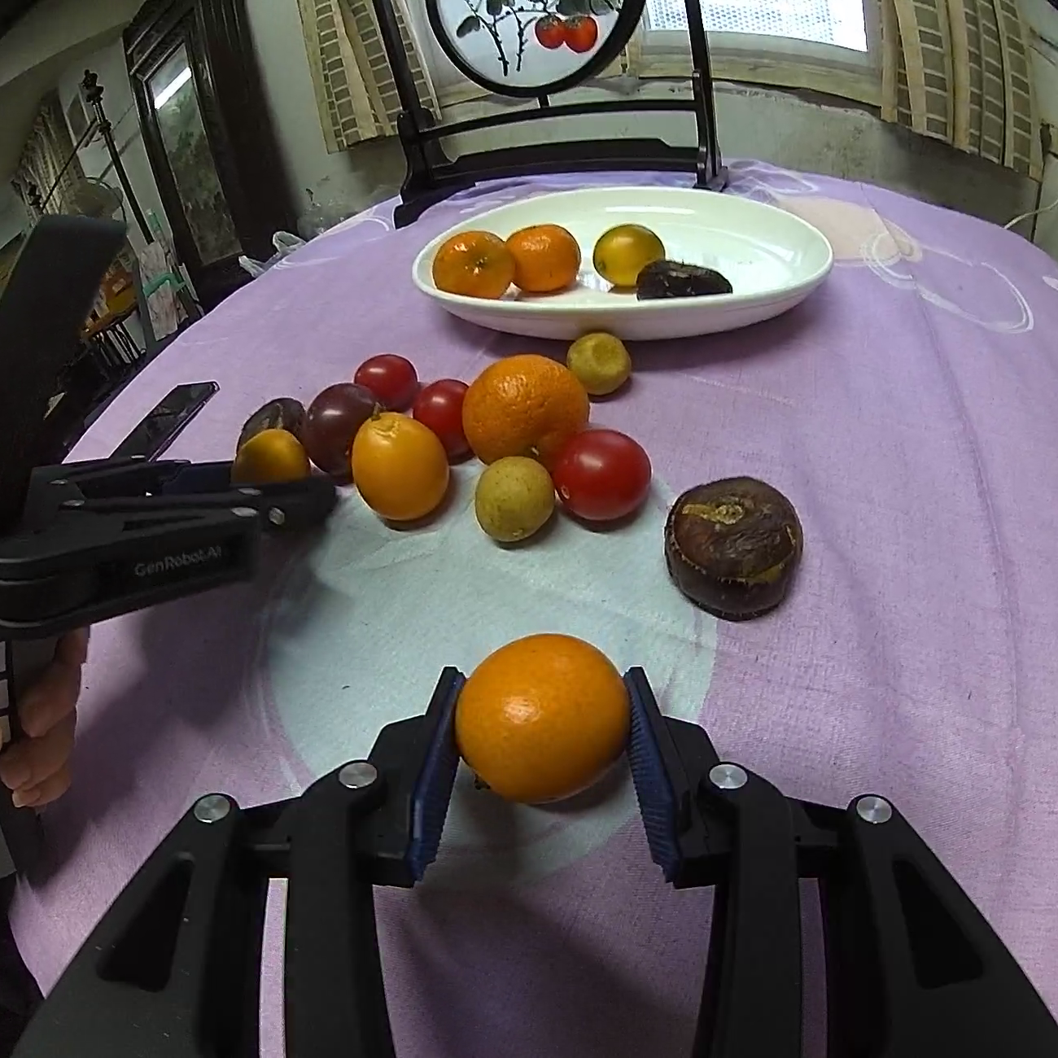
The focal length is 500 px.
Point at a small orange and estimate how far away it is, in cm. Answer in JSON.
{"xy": [544, 717], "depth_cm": 9.2}
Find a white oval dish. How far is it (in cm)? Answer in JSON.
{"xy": [770, 270], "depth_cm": 25.2}
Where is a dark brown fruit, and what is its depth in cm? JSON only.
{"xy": [734, 546], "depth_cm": 12.7}
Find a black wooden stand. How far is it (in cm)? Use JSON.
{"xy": [560, 155], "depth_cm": 41.8}
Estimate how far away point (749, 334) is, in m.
0.22
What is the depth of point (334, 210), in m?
1.19
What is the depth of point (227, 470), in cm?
18.3
